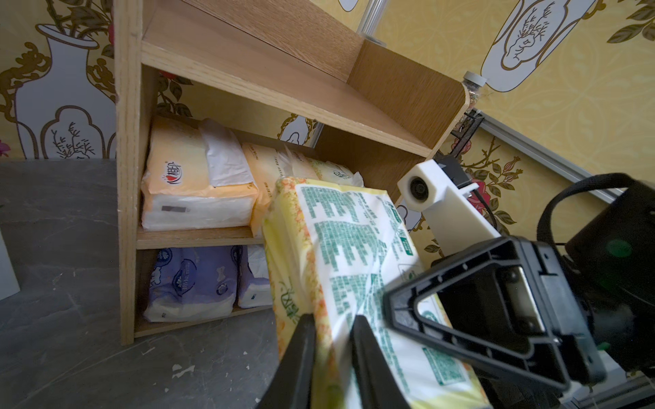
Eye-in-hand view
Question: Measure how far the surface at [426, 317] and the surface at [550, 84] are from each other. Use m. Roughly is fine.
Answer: 0.68m

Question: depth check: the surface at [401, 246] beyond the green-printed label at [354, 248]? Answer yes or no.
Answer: yes

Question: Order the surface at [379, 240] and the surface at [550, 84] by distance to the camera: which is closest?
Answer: the surface at [379, 240]

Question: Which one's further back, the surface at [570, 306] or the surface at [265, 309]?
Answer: the surface at [265, 309]

